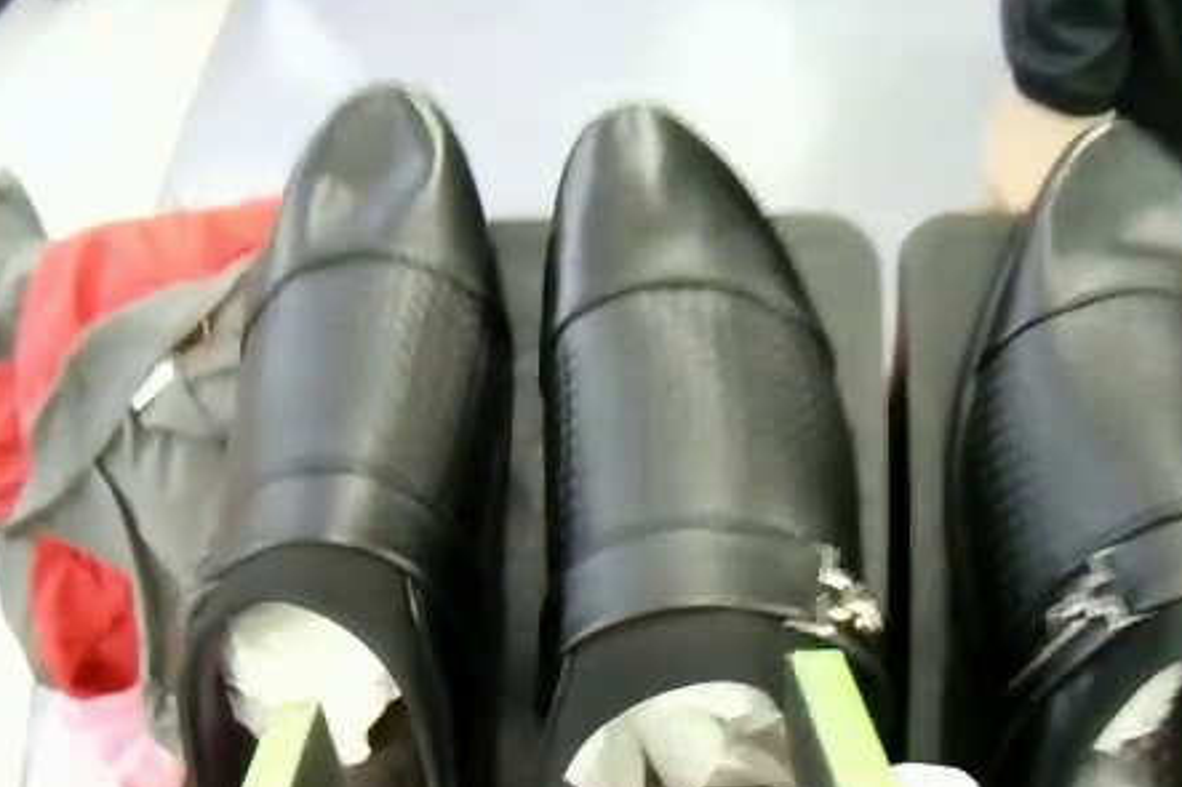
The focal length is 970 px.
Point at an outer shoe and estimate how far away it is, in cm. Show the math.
Location: (695, 430)
Edge pixels: (553, 574), (852, 574)
Size in pixels = 852 − 553 = 299 px
True size ≈ 6.7 cm
Depth = focal length × true size / size in pixels = 970 × 6.7 / 299 = 21.7 cm
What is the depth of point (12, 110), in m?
1.961
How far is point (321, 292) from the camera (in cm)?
26.5
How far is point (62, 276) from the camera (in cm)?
62.7
